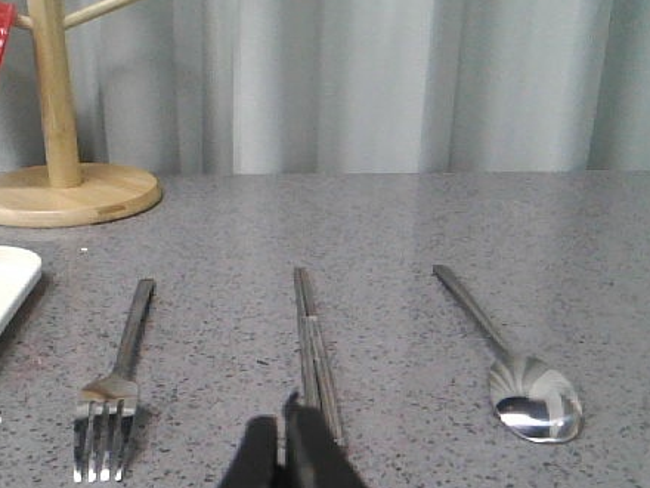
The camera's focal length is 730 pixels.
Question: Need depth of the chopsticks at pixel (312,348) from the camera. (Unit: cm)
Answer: 36.0 centimetres

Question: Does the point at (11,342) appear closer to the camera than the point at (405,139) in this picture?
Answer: yep

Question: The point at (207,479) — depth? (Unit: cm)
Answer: 26.4 centimetres

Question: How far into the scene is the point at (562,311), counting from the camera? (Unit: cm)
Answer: 41.3 centimetres

